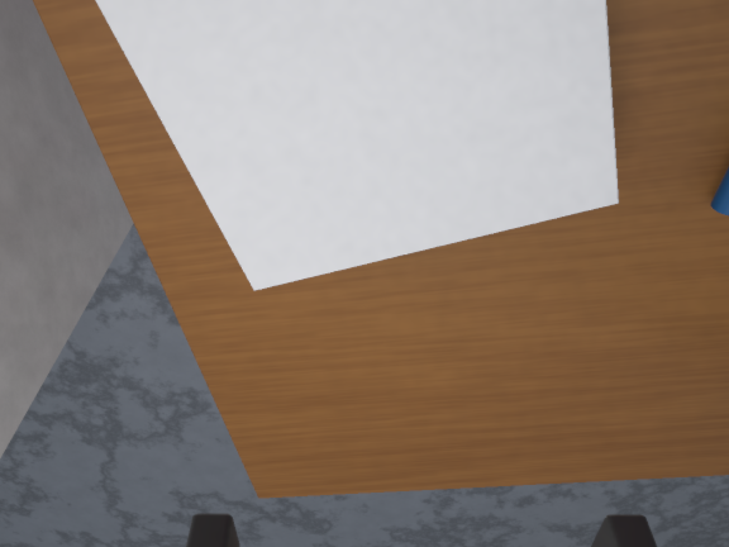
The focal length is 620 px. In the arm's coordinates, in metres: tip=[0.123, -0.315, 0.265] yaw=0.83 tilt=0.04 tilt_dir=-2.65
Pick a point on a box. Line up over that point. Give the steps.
Box: at (377, 119)
Spot straight below the gripper: (396, 83)
Offset right in the picture ~ -0.008 m
Offset up in the picture ~ -0.018 m
Picture right, in the arm's axes = (cos(yaw), sin(yaw)) = (cos(0.83), sin(0.83)) = (0.675, 0.738)
Picture up, in the arm's axes = (-sin(yaw), cos(yaw)) = (-0.738, 0.675)
Move = offset right * picture right + offset up * picture up = -0.008 * (0.675, 0.738) + (-0.018) * (-0.738, 0.675) = (0.008, -0.018) m
Target = tip + move = (0.123, -0.315) + (0.008, -0.018) = (0.131, -0.333) m
Length of the move = sqrt(0.008**2 + (-0.018)**2) = 0.01970 m
Already lined up (within 0.02 m)? 0.01970 < 0.02, so yes
